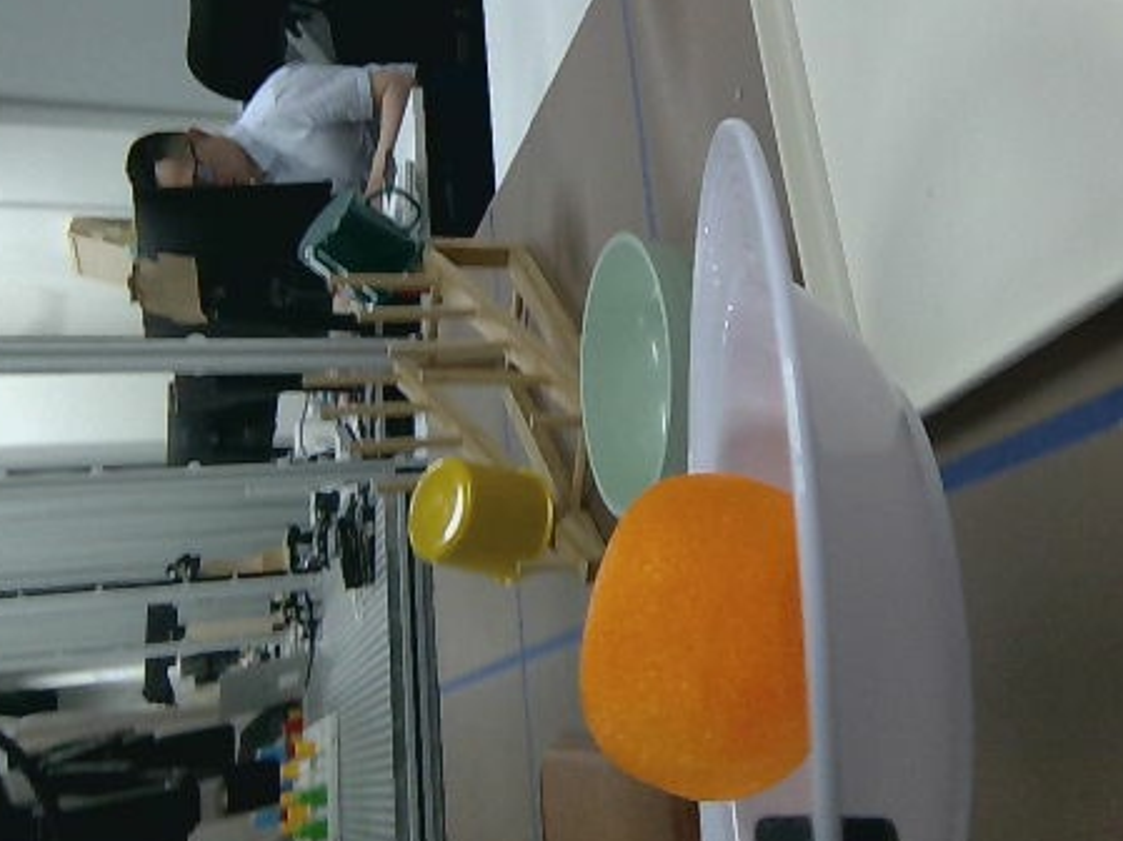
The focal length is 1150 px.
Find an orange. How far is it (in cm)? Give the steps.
Position in the image: (691, 669)
Edges: (694, 476), (694, 799)
Size in pixels = 799 - 476 = 323 px
True size ≈ 5.9 cm
Distance = focal length · true size / size in pixels = 1150 · 5.9 / 323 = 21.0 cm
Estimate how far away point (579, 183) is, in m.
0.82
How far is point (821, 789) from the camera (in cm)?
14.1
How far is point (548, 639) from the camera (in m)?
0.86
